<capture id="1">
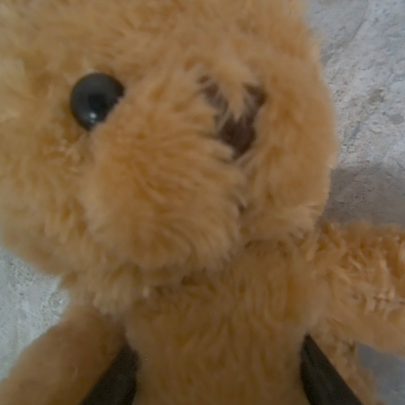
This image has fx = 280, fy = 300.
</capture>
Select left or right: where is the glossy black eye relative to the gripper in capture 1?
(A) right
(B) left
B
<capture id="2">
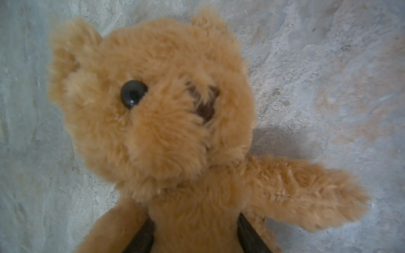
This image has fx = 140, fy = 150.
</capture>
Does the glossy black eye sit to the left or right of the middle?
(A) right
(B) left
B
